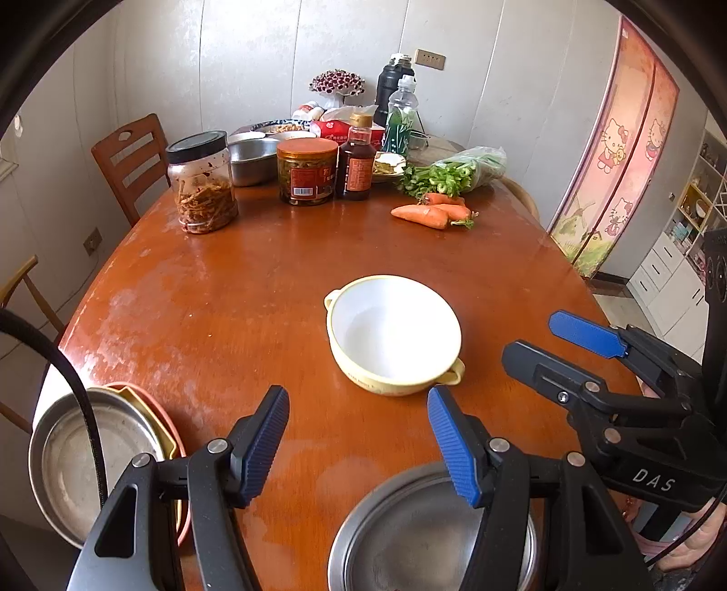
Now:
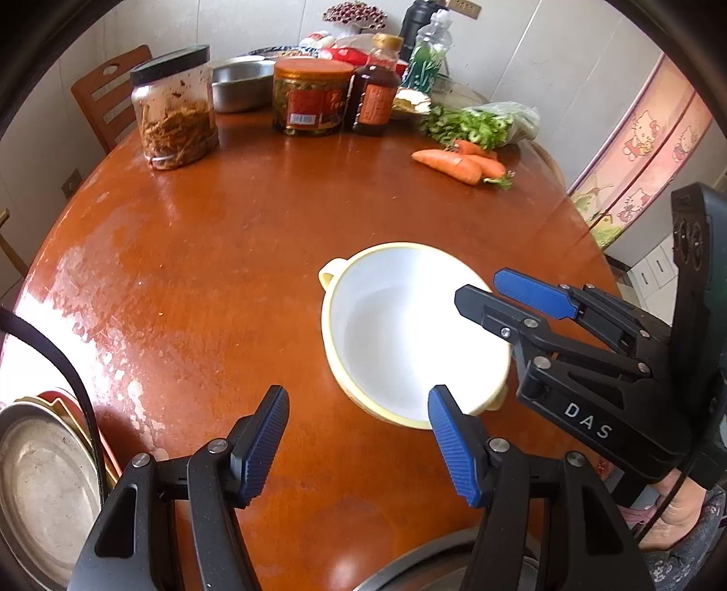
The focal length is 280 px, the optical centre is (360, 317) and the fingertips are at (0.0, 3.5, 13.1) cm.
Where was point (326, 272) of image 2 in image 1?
[328, 299]
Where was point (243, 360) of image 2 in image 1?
[274, 362]
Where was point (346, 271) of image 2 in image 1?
[340, 296]
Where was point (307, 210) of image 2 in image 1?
[313, 261]
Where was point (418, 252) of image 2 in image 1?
[394, 280]
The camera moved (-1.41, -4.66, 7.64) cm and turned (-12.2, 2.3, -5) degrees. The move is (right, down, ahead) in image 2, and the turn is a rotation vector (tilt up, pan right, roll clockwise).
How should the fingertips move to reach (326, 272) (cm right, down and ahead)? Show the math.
Same point in image 1: (328, 299)
Lens distortion: small
Without the rotation = (328, 299) rotated by (12.2, -2.3, 5) degrees = (320, 234)
Parallax in y = 234 - 272 = -38 px
Pixels from centre = 234 - 317 = -83 px
Depth = (focal length · move down - pixels from centre · move ahead) / parallax = (280 · (-4.66) - (-83) · 7.64) / (-38) = (-1304.8 - (-634.12)) / (-38) = -670.68 / (-38) = 17.6 cm
Right of the camera = (x - centre x) · depth / focal length = (326 - 360) · 17.6 / 280 = -2.1 cm
Down from the camera = (y - centre y) · depth / focal length = (272 - 317) · 17.6 / 280 = -2.8 cm
From the fingertips = (right, down, depth) - fingertips = (-2.1, -2.8, 17.6) - (0.0, 3.5, 13.1) = (-2.1, -6.3, 4.5) cm
Between the fingers? no
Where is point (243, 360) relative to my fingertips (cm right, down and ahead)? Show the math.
Same point in image 1: (274, 362)
Lens distortion: small
Without the rotation = (274, 362) rotated by (12.2, -2.3, 5) degrees = (261, 294)
Parallax in y = 294 - 360 = -66 px
Pixels from centre = 294 - 317 = -23 px
Depth = (focal length · move down - pixels from centre · move ahead) / parallax = (280 · (-4.66) - (-23) · 7.64) / (-66) = (-1304.8 - (-175.72)) / (-66) = -1129.08 / (-66) = 17.1 cm
Right of the camera ≈ -7.7 cm
Down from the camera ≈ 2.8 cm
From the fingertips = (right, down, depth) - fingertips = (-7.7, 2.8, 17.1) - (0.0, 3.5, 13.1) = (-7.7, -0.7, 4.0) cm
Between the fingers? no
